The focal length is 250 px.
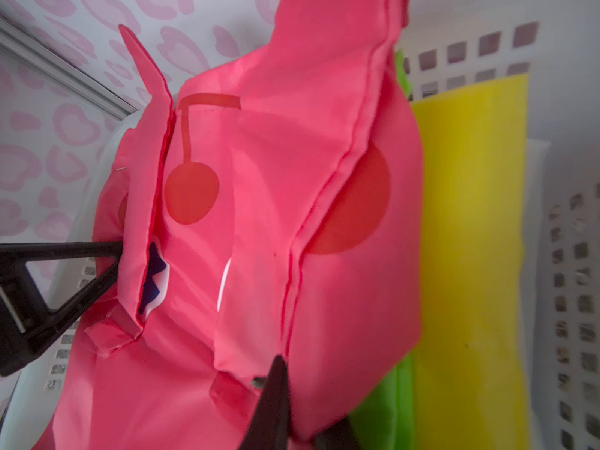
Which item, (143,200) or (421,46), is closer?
(421,46)

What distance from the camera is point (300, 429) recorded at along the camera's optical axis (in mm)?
65

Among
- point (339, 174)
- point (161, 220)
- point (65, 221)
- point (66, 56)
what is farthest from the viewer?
point (65, 221)

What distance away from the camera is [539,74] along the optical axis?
0.098m

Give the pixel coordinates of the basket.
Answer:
(599,273)

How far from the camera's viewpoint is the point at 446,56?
0.107 metres

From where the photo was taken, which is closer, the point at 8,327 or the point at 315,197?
the point at 315,197

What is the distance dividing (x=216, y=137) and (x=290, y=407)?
0.442 feet

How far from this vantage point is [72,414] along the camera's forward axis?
0.469 ft

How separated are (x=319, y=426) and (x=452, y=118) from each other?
0.331 feet

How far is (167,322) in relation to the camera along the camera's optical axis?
0.154 metres

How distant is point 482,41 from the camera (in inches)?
3.92

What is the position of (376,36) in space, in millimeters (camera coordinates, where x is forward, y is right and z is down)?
(74, 22, -51)

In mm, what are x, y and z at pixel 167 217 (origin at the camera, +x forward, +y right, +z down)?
(154, -82, -4)

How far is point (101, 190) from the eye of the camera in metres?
0.210

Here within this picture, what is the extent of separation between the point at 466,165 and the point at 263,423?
0.315 feet

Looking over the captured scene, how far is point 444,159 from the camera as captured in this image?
9.0 centimetres

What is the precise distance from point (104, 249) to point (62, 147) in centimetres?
46.3
